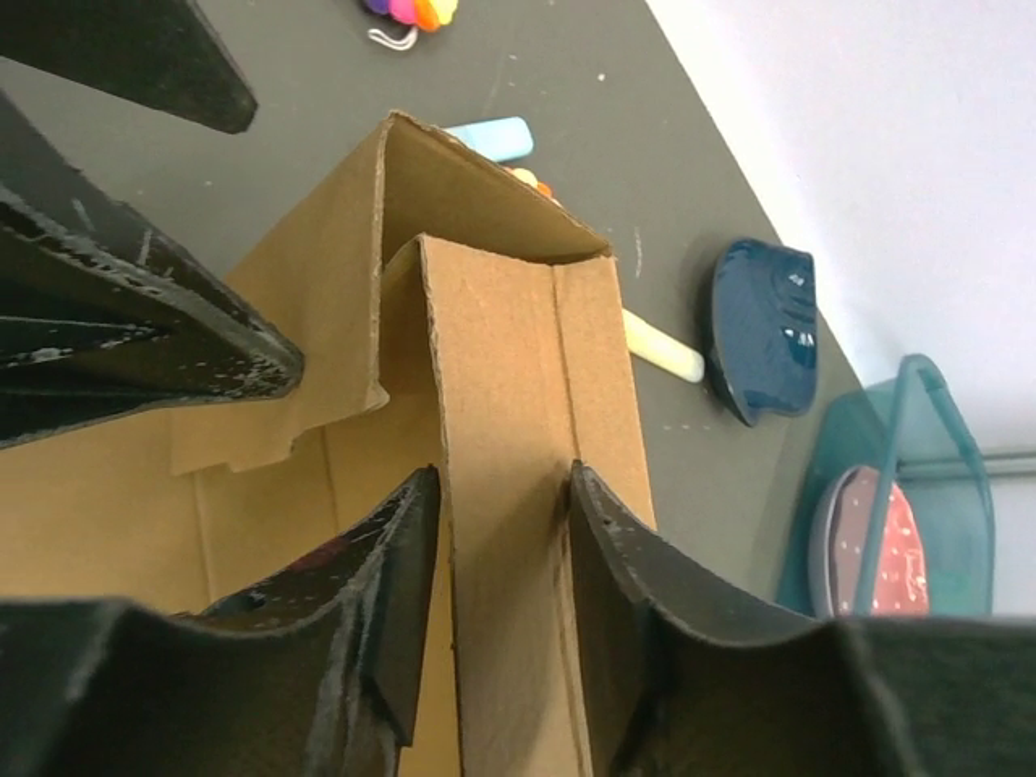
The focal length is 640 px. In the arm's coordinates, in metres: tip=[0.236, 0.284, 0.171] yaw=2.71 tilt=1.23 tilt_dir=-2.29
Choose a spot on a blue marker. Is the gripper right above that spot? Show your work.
Blue marker: at (502, 138)
Spot straight below the gripper: (502, 480)
Offset right in the picture ≈ 0.106 m
Offset up in the picture ≈ 0.220 m
Picture right, in the arm's axes = (cos(yaw), sin(yaw)) = (cos(2.71), sin(2.71)) = (-0.908, 0.418)
Picture up, in the arm's axes = (-sin(yaw), cos(yaw)) = (-0.418, -0.908)
Move = offset right × picture right + offset up × picture up = 0.106 × (-0.908, 0.418) + 0.220 × (-0.418, -0.908) = (-0.188, -0.155) m
Goal = tip + move = (0.236, 0.284) + (-0.188, -0.155) = (0.048, 0.129) m
Length of the move = √((-0.188)² + (-0.155)²) = 0.244 m
Lined up (within 0.02 m)? 0.244 ≥ 0.02, so no
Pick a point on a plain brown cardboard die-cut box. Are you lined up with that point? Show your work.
Plain brown cardboard die-cut box: at (465, 355)
Spot straight below the gripper: (502, 480)
Offset right in the picture ≈ -0.022 m
Offset up in the picture ≈ 0.023 m
Picture right, in the arm's axes = (cos(yaw), sin(yaw)) = (cos(2.71), sin(2.71)) = (-0.908, 0.418)
Picture up, in the arm's axes = (-sin(yaw), cos(yaw)) = (-0.418, -0.908)
Move = offset right × picture right + offset up × picture up = -0.022 × (-0.908, 0.418) + 0.023 × (-0.418, -0.908) = (0.010, -0.030) m
Goal = tip + move = (0.236, 0.284) + (0.010, -0.030) = (0.246, 0.254) m
Length of the move = √(0.010² + (-0.030)²) = 0.032 m
Lined up (within 0.02 m)? 0.032 ≥ 0.02, so no
